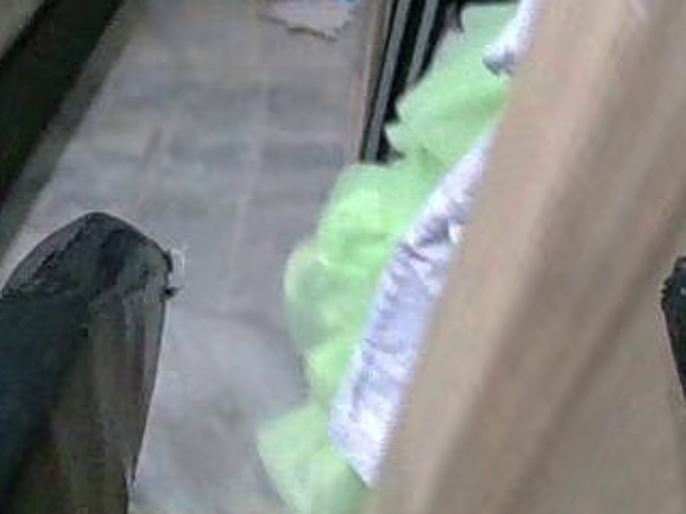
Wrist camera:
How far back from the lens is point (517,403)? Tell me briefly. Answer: 4.7 inches, roughly.
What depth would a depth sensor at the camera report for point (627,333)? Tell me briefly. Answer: Around 4.2 inches.
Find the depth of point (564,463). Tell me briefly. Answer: It's roughly 4.9 inches from the lens.
